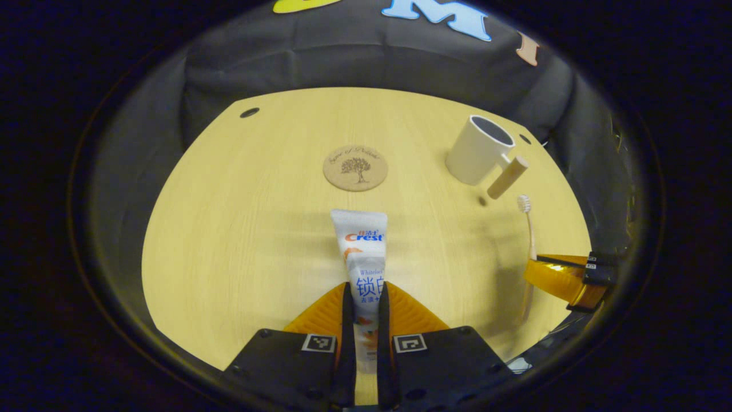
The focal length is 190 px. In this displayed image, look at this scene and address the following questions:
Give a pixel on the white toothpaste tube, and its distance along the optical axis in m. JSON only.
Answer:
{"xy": [360, 240], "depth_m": 0.130}

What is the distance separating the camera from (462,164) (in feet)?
0.81

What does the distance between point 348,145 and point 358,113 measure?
0.440 ft

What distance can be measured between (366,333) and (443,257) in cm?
14.0

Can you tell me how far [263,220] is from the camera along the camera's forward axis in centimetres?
20.5

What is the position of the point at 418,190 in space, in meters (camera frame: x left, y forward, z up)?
(-0.072, 0.248, 0.035)

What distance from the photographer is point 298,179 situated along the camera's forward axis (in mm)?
242

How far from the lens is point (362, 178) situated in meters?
0.25

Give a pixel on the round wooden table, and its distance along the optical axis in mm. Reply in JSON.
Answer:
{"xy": [240, 229], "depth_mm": 195}

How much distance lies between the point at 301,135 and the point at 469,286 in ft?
1.27

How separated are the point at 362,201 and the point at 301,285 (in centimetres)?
13.5

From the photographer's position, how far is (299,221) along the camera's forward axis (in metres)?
0.21

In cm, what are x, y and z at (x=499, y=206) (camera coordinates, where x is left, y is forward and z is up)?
(-22.8, 25.5, 1.0)

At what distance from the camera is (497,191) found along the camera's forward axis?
0.22 meters

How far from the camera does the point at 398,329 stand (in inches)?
3.16

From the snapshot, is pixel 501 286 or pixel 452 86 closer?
pixel 501 286

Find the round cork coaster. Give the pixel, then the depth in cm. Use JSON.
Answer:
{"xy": [355, 167], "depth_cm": 25.6}

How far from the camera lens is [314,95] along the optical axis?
40.6 centimetres

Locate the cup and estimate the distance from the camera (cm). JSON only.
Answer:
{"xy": [477, 150], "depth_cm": 21.2}

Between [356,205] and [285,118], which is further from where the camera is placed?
[285,118]

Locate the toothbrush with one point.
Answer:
(529, 229)

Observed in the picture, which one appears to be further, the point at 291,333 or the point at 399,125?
the point at 399,125
